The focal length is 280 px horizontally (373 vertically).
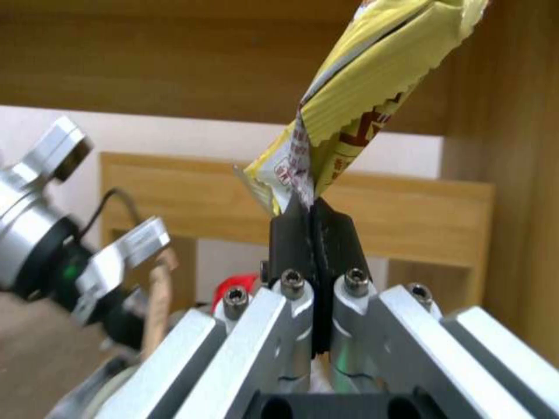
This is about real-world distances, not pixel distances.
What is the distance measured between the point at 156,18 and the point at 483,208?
747 mm

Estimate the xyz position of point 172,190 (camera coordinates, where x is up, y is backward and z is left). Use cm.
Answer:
(2.0, -40.3, 15.6)

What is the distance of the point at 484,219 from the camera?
14.58 inches

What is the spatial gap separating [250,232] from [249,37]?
42.5 cm

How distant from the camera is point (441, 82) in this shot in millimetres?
613

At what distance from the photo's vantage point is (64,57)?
741 millimetres

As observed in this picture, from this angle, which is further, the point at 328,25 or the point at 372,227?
the point at 328,25

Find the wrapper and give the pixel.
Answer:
(361, 99)

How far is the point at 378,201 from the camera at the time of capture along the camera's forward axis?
1.243 ft

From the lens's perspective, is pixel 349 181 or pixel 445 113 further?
pixel 445 113

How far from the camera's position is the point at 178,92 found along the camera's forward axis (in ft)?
2.386

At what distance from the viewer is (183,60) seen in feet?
2.334

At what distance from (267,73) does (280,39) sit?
0.064 m

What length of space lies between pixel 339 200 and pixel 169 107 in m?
0.547

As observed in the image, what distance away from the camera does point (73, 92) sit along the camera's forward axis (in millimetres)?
755

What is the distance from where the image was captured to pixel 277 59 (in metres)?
0.666

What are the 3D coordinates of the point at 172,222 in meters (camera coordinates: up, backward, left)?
(-0.015, -0.408, 0.158)

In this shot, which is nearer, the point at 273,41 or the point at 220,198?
the point at 220,198
